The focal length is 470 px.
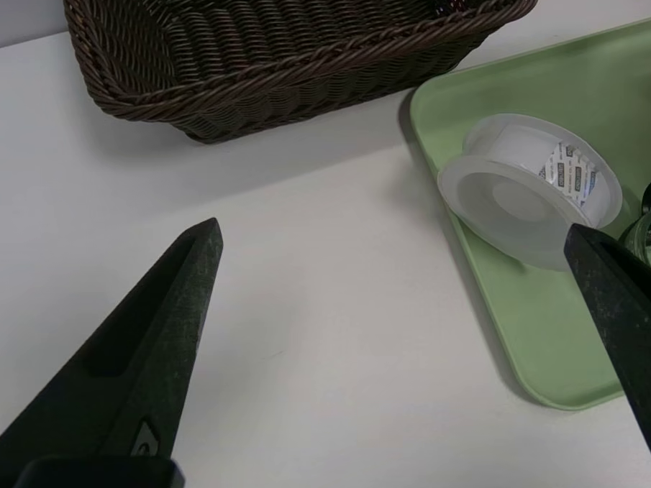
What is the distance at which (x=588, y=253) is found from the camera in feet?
0.355

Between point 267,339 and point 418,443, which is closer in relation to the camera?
point 418,443

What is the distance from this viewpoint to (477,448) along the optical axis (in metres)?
0.288

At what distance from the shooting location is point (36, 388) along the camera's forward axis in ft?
1.082

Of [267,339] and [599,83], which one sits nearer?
[267,339]

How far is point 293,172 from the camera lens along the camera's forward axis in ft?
1.214

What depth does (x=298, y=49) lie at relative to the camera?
15.76 inches

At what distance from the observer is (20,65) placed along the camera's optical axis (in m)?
0.434

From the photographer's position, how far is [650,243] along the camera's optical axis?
0.311 m

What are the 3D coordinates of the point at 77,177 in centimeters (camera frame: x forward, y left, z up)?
(38.7, 20.0, 5.4)

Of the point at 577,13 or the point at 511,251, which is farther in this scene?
the point at 577,13

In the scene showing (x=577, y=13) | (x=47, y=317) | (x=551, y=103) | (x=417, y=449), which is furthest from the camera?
(x=577, y=13)

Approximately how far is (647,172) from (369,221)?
0.219 m

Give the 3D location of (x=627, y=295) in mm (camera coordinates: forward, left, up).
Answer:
(90, -62, -11)

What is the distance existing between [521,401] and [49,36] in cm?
50.6

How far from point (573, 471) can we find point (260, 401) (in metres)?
0.206

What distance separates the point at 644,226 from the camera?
278 millimetres

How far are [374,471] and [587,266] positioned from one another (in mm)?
230

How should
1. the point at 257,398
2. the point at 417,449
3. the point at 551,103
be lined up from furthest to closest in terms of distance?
the point at 551,103, the point at 257,398, the point at 417,449

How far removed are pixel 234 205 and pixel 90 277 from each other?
119mm

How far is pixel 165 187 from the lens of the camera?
0.376 metres

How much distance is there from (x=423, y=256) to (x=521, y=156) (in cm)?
11.4

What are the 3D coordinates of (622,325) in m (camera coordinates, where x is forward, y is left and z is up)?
(0.093, -0.062, -0.017)
